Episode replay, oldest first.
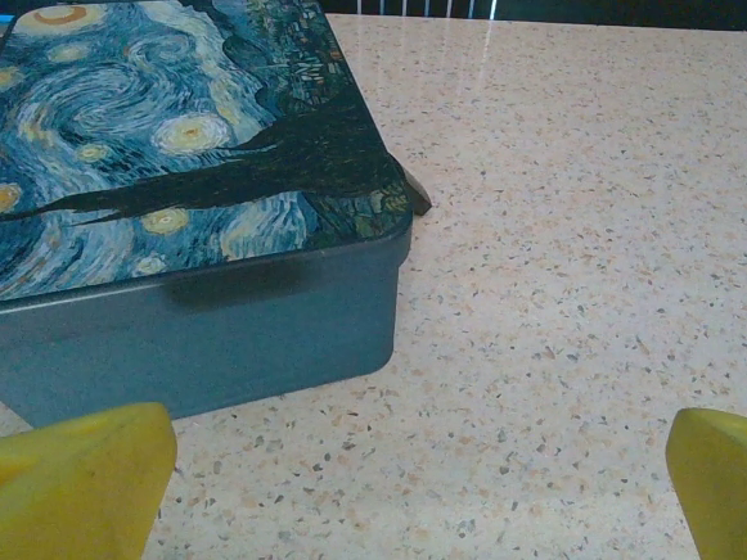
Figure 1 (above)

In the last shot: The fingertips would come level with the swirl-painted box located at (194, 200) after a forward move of 62 mm.
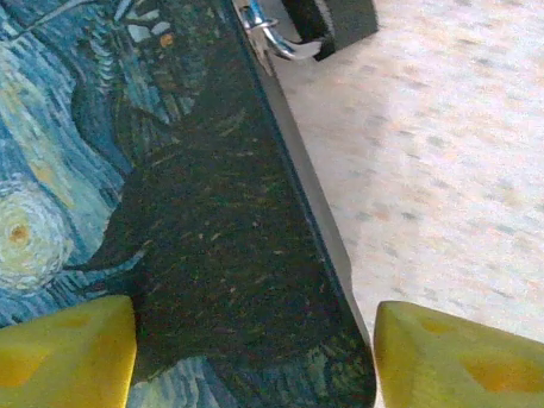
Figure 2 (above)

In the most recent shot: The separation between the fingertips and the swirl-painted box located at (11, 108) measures 65 mm.
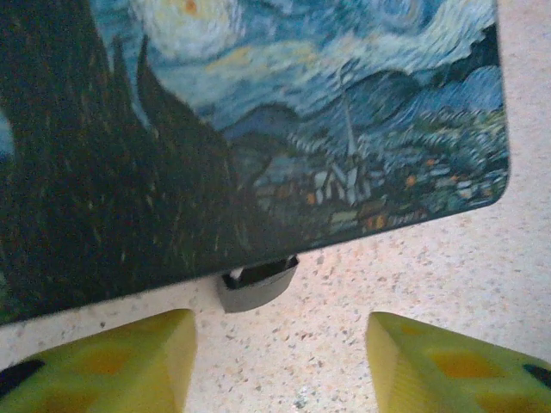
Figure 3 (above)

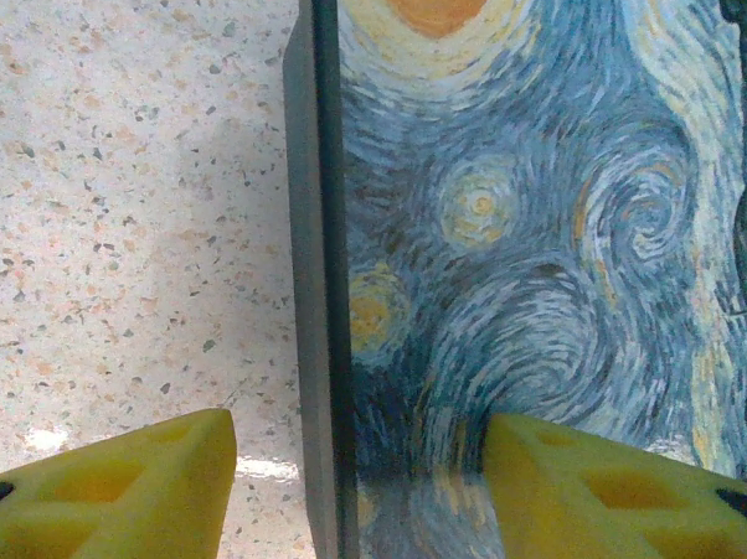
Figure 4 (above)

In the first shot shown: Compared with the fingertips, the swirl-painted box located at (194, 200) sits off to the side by 63 mm to the left.
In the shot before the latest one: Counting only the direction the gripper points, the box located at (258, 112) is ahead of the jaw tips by 11 mm.
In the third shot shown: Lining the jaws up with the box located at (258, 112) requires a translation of 5 mm to the left and 57 mm up.
